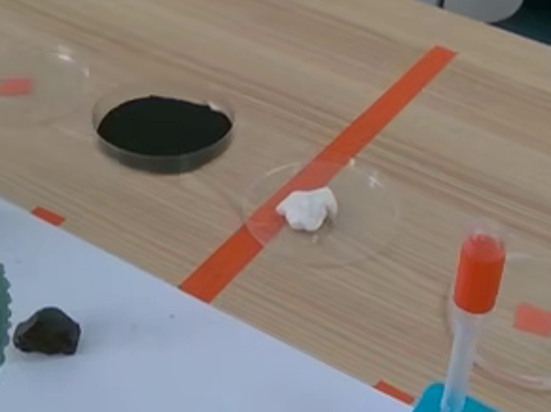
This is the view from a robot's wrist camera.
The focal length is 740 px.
Query: What's the z-distance of the spot at pixel (462, 331) from the camera? I need it in cm. Round it. Reply in plain English.
Result: Roughly 21cm from the viewpoint.
Query: I'd like the distance from the camera to the spot at pixel (190, 118). I need it in cm. Round it. Reply in plain English.
Result: I'd say 50cm.
Query: Could you estimate how far the spot at pixel (129, 167) is from the camera? I need it in cm. Round it. Reply in plain English.
Result: That's 46cm.
Query: Tell me: the spot at pixel (286, 161) or the spot at pixel (156, 57), which is nearer the camera? Reply in plain English.
Result: The spot at pixel (286, 161) is closer to the camera.
Query: How far does the camera sit from the spot at pixel (400, 97)? I need it in cm. Round it. Reply in plain English.
Result: Roughly 54cm from the viewpoint.
Query: Between the spot at pixel (286, 118) and the spot at pixel (400, 97), how far is it? I need it in cm. Round it. Reply in plain English.
Result: 9cm or so.
Query: How far does the spot at pixel (286, 118) lie from the point of view of this shot? I need it in cm. Round it. Reply in plain English.
Result: Roughly 51cm from the viewpoint.
